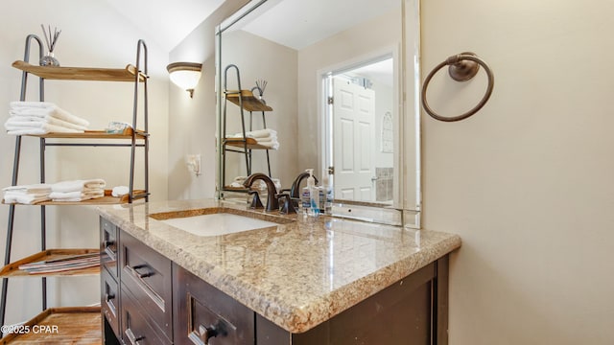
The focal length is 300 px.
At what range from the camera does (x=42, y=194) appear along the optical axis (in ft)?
5.62

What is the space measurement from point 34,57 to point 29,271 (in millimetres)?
1331

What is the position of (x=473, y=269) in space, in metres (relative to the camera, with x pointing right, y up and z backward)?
(0.44, -0.26, -0.78)

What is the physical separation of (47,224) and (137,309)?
1.55m

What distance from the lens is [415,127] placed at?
0.88 meters

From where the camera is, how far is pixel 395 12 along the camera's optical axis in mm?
908

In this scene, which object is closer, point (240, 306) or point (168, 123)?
point (240, 306)

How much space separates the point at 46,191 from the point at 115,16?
1331 mm

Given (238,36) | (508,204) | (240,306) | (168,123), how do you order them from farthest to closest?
(168,123) > (238,36) > (508,204) > (240,306)

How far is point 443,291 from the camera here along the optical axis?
2.62 feet

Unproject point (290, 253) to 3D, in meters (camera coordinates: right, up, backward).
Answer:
(-0.04, -0.18, -0.66)

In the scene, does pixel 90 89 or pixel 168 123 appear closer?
pixel 90 89

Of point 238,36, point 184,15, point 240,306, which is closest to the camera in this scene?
point 240,306

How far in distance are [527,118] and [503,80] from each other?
0.36ft

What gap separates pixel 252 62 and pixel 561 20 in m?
1.29

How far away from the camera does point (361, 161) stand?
1043 mm

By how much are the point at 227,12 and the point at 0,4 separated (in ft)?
4.42

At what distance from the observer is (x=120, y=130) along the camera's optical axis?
1.81 meters

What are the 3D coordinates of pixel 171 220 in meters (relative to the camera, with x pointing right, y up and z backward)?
(-0.57, -0.20, -1.24)

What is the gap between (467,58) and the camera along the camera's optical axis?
737 mm

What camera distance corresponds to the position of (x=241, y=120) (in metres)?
1.66

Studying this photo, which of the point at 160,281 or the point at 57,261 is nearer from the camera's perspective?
the point at 160,281

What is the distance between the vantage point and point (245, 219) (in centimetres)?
127
